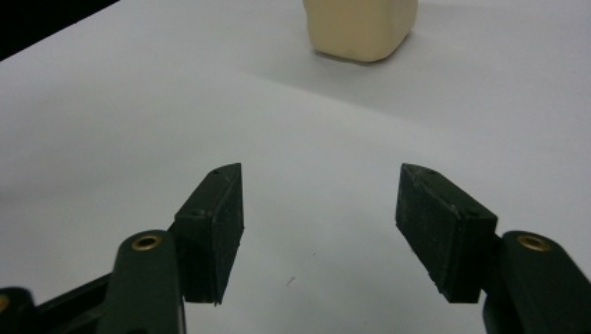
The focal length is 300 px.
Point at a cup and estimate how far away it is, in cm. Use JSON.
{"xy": [361, 24], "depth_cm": 23.5}
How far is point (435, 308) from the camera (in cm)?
13.8
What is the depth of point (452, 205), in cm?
7.4
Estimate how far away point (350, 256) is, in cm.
16.0
